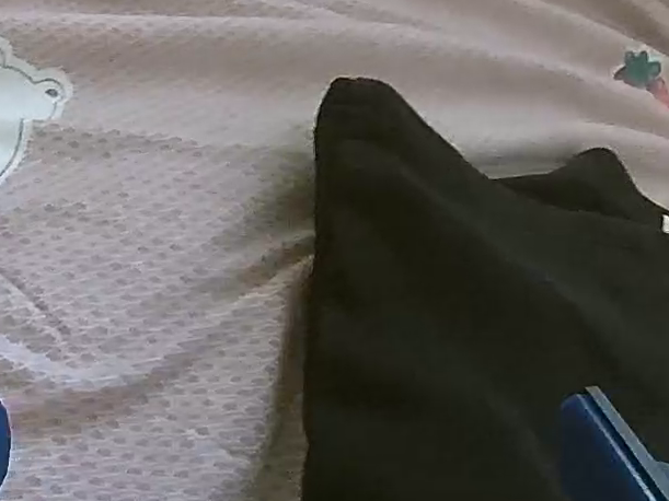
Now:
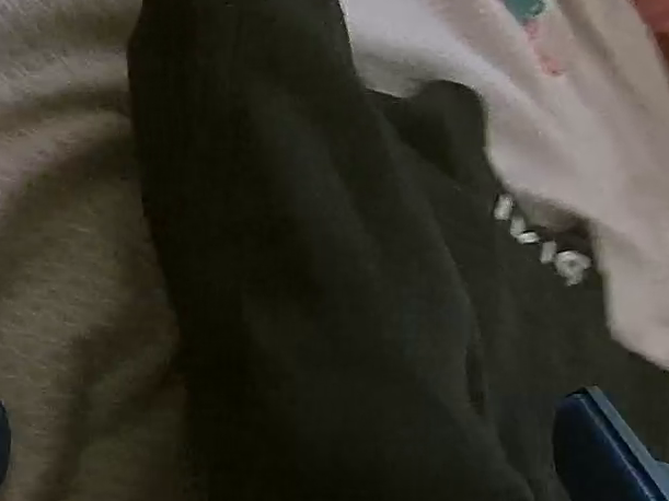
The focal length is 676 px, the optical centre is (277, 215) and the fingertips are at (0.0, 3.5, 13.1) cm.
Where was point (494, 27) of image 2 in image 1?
[615, 99]
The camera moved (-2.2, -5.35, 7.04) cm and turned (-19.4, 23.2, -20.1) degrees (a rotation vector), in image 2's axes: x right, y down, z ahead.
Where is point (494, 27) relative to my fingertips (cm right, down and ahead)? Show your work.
Match in image 1: (615, 99)
Lens distortion: too large to triangulate
Estimated depth ~ 29.9 cm
Right of the camera ~ 10.3 cm
Down from the camera ~ -8.9 cm
Offset = (right, down, depth) - fingertips = (10.3, -8.9, 29.9) - (0.0, 3.5, 13.1) = (10.3, -12.4, 16.8) cm
Between the fingers? no
